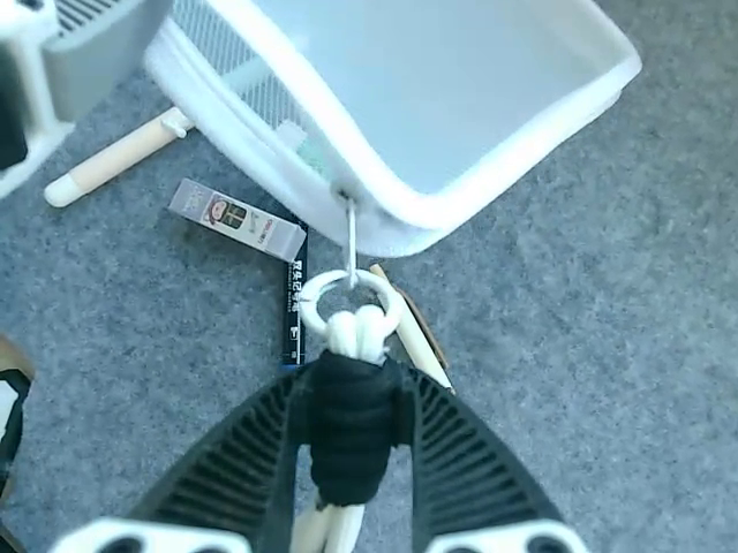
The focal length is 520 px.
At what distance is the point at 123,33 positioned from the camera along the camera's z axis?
120 mm

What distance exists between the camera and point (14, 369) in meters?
0.23

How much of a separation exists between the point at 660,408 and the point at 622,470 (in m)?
0.04

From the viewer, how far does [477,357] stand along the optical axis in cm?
24.5

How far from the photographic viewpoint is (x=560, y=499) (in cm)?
23.8

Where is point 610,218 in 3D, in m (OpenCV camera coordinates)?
(0.115, -0.030, 0.262)

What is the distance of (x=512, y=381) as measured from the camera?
0.802 ft

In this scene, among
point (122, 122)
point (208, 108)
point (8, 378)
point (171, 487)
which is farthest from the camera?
point (122, 122)

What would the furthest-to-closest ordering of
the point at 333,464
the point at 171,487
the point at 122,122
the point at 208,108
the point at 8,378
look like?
the point at 122,122, the point at 8,378, the point at 208,108, the point at 333,464, the point at 171,487

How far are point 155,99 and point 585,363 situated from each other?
0.801 ft

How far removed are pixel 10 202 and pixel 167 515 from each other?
0.23 meters

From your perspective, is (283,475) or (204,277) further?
(204,277)

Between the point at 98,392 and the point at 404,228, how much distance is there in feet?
0.56

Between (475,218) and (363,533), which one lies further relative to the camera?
(475,218)

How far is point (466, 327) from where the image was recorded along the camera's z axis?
0.25 metres

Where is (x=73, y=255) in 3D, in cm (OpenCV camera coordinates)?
(-14.2, -1.0, 24.0)

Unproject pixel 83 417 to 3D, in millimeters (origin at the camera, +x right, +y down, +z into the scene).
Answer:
(-131, 62, 229)

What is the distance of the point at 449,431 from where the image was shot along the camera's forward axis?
10.0 centimetres

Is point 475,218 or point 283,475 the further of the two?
point 475,218

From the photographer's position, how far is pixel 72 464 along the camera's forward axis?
22.5 cm

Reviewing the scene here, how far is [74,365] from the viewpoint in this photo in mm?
232

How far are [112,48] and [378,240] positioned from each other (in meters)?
0.08

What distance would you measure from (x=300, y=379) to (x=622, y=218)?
0.21 m
